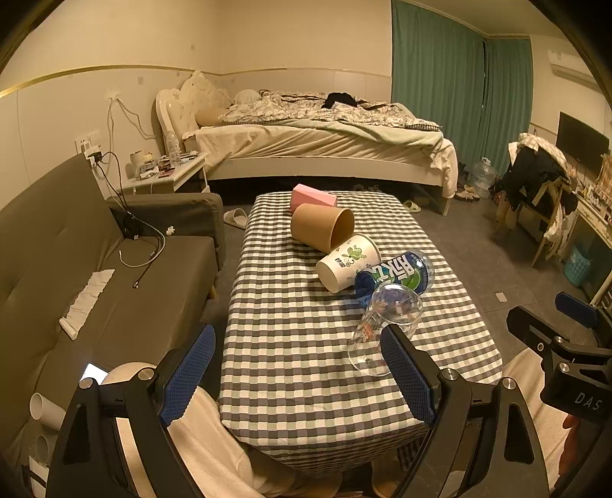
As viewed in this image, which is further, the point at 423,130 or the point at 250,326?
the point at 423,130

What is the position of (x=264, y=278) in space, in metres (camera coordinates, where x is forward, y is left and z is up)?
(0.375, 0.053, -0.025)

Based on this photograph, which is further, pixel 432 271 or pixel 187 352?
pixel 432 271

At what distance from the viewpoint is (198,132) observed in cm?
132.1

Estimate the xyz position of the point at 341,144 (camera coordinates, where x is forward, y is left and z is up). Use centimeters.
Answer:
(135.1, -28.3, 75.2)

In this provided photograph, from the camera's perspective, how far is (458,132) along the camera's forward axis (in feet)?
7.94

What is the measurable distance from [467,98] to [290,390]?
12.888ft

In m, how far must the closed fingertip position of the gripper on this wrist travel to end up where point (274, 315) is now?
0.20

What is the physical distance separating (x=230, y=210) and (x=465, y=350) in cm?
160.2

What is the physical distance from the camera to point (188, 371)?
8.0 centimetres

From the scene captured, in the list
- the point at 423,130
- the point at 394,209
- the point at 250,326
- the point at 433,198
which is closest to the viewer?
the point at 250,326

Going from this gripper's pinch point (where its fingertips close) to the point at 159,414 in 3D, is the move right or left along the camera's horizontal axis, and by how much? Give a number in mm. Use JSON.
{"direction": "left", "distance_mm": 43}

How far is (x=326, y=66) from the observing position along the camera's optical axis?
2036 millimetres

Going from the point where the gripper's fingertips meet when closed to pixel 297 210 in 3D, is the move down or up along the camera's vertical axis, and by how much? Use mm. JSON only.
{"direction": "up", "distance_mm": 127}

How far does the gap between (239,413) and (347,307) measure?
0.20 metres

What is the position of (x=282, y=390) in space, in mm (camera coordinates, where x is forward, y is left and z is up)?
(236, 17, -143)

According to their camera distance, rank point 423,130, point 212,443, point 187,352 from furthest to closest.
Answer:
point 423,130 > point 212,443 > point 187,352

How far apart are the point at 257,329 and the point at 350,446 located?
189 millimetres

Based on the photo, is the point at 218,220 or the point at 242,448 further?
the point at 218,220

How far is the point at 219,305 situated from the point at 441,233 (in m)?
1.48

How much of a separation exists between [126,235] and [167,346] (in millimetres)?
644

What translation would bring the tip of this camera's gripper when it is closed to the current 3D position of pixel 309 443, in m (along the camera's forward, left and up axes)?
(0.059, -0.012, -0.150)

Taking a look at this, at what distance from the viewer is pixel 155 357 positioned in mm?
464

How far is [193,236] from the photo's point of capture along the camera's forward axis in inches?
32.93

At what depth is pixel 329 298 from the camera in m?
0.34

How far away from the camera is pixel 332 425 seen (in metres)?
0.20

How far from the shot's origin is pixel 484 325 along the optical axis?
28.2 centimetres
